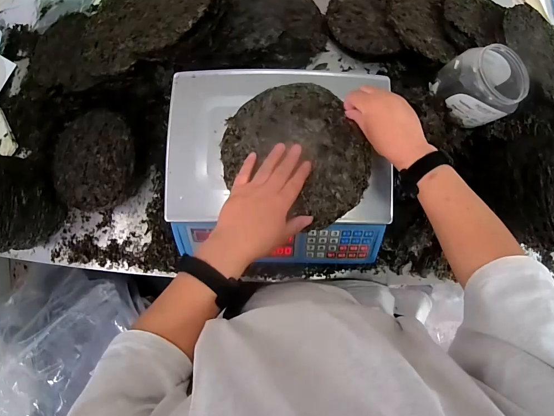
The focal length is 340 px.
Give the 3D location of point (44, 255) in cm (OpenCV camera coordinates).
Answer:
(-57.2, 10.8, 68.3)

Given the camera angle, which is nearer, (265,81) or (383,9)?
(265,81)

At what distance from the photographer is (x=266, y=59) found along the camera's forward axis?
2.107 ft

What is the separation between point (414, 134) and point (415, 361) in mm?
261

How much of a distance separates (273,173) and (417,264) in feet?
1.344

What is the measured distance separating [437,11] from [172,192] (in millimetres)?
660

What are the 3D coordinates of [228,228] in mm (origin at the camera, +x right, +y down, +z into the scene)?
(-56, 23, 392)

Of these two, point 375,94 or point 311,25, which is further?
point 311,25

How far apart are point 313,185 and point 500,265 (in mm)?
263

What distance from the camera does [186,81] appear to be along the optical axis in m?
0.478

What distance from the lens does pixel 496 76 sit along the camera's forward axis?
1.725 feet

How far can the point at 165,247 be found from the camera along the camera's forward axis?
656 mm

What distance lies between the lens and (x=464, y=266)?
31.5 cm

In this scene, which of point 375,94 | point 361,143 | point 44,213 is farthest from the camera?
point 44,213

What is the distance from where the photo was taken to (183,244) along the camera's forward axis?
53.2 cm

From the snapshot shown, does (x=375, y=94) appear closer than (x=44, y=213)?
Yes

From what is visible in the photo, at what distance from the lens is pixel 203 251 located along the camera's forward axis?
381mm

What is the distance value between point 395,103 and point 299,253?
281mm

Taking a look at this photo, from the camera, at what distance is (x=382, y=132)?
392mm

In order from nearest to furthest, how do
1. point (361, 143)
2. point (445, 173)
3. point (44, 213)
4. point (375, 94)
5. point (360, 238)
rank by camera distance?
point (445, 173) < point (375, 94) < point (361, 143) < point (360, 238) < point (44, 213)

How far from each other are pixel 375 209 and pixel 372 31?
15.68 inches

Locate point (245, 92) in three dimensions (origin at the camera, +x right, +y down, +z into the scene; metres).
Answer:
(-0.048, -0.169, 0.481)

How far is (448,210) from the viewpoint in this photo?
33.5cm
